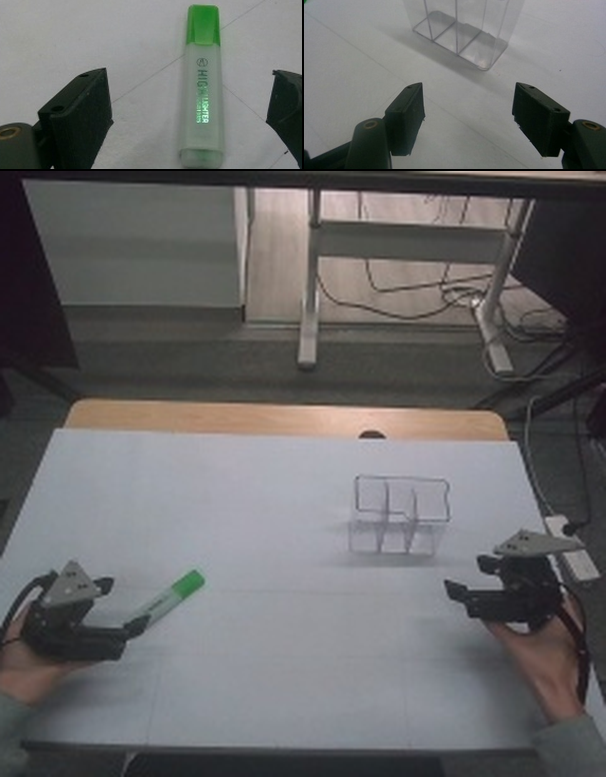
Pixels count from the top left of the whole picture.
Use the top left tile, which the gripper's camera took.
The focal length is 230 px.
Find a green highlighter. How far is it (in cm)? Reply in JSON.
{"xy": [202, 90], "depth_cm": 13.9}
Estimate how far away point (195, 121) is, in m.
0.129
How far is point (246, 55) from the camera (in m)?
0.168
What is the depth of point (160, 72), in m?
0.161
